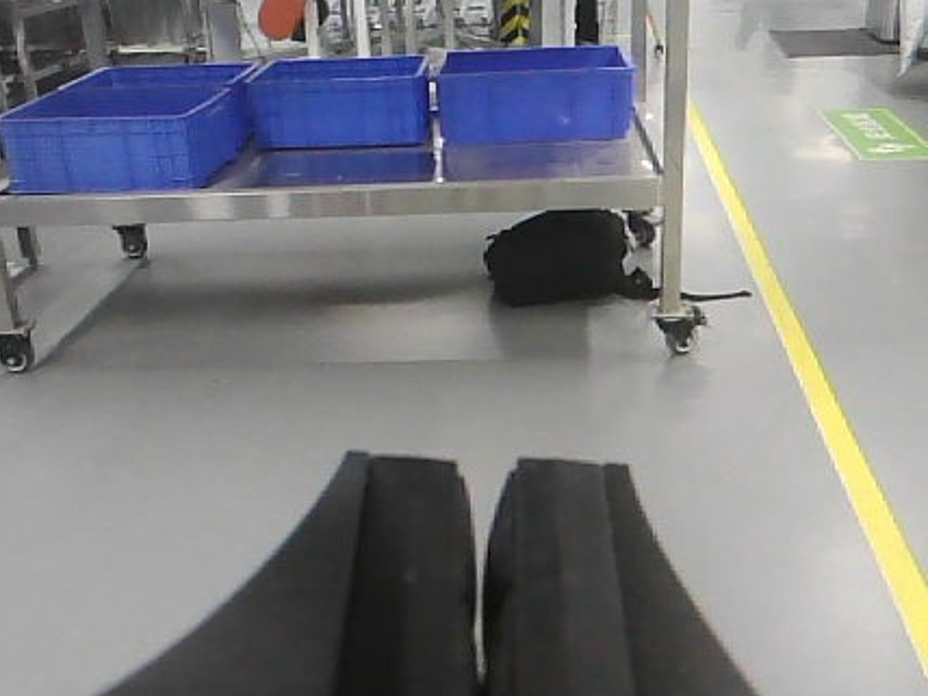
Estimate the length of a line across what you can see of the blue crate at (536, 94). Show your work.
Real span ~ 42.9 cm
Edges: (438, 98), (631, 91)
Span in pixels = sqrt((631 - 438)**2 + (98 - 91)**2) = 193 px
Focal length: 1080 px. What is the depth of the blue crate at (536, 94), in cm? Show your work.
Depth = focal length * real span / span in pixels = 1080 * 42.9 / 193 = 240.1 cm
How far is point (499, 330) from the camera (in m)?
2.350
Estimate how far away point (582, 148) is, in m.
2.344
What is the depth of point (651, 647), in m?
0.085
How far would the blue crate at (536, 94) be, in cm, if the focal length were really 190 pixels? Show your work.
Depth = focal length * real span / span in pixels = 190 * 42.9 / 193 = 42.2 cm
